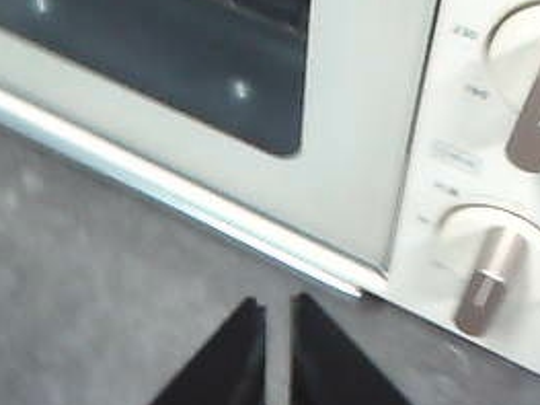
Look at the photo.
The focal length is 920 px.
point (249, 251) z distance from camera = 35.3 cm
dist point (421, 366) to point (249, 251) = 7.5 cm
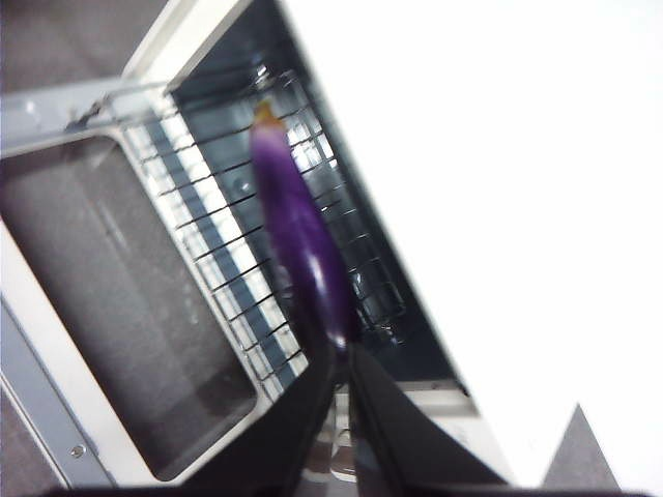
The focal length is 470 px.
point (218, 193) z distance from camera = 34.8 cm
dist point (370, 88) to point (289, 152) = 9.2 cm
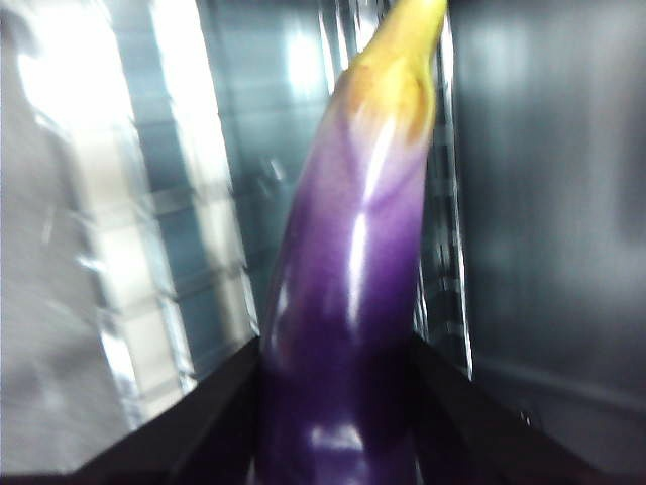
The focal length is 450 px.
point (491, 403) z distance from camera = 8.4 cm
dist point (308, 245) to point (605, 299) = 24.1 cm
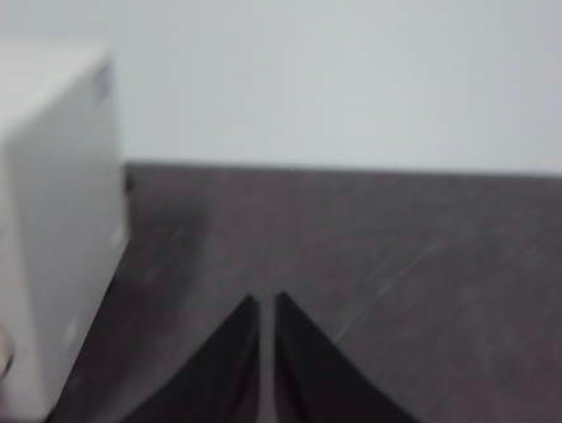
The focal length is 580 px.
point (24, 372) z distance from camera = 30.6 cm
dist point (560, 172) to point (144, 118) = 55.5 cm
